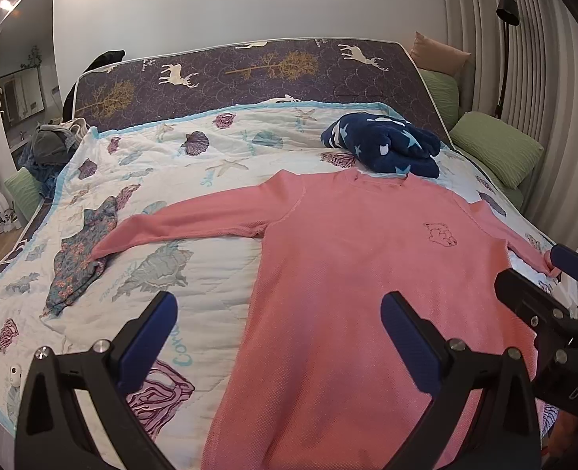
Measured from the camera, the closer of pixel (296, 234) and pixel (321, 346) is pixel (321, 346).
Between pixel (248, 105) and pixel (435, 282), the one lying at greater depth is pixel (248, 105).
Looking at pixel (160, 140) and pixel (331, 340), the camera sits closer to pixel (331, 340).
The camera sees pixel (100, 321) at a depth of 23.1 centimeters.
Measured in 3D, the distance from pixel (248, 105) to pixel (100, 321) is 91.8 centimeters.
